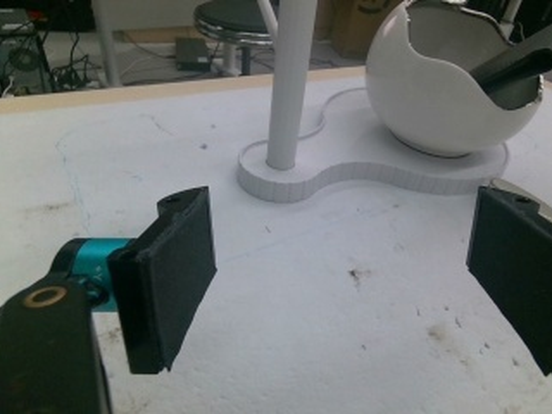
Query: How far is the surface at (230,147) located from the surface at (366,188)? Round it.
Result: 4 in
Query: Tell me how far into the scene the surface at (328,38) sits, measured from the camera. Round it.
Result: 106 in
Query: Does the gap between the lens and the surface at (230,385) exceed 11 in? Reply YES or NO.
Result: NO
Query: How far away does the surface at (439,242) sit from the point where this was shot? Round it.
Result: 9 in
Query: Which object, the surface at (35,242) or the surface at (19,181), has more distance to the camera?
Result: the surface at (19,181)
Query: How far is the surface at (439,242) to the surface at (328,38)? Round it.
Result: 109 in
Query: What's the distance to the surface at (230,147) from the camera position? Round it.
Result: 12 in
